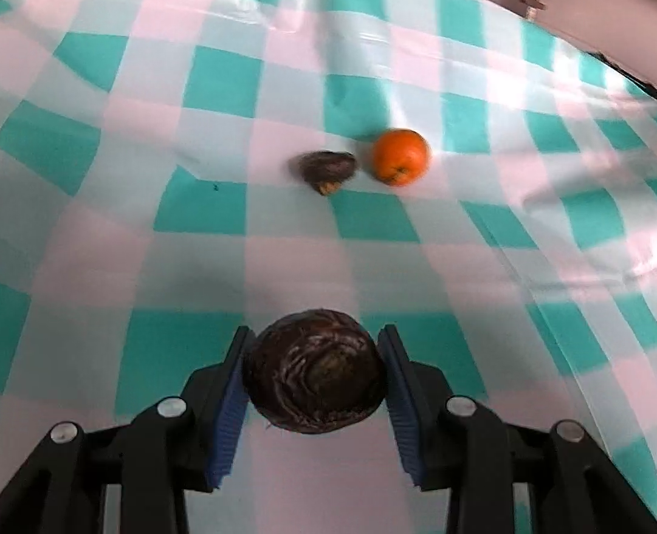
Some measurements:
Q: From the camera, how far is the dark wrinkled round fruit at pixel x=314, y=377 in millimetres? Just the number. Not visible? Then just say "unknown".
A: 98
